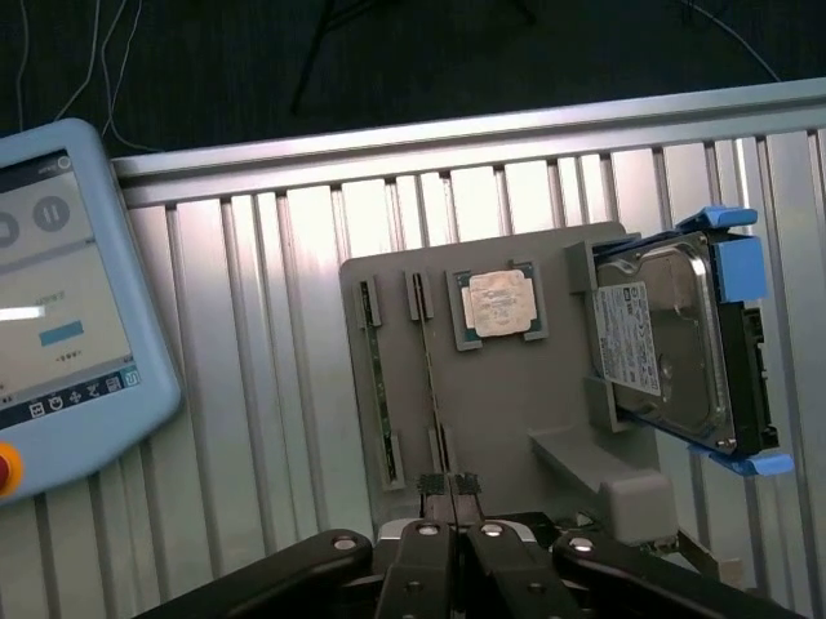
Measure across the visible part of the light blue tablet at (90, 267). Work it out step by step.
Actual size ≈ 23.0 cm
Edge pixels: (90, 127), (90, 472)
Apparent size = 472 - 127 = 345 px
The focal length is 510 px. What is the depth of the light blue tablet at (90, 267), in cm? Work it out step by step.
Distance from the camera = focal length * actual size / apparent size = 510 * 23.0 / 345 = 34.0 cm
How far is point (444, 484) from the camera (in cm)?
13.9
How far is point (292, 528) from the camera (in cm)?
36.4
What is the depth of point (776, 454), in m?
0.213
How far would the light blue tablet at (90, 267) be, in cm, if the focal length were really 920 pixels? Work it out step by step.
Distance from the camera = focal length * actual size / apparent size = 920 * 23.0 / 345 = 61.3 cm
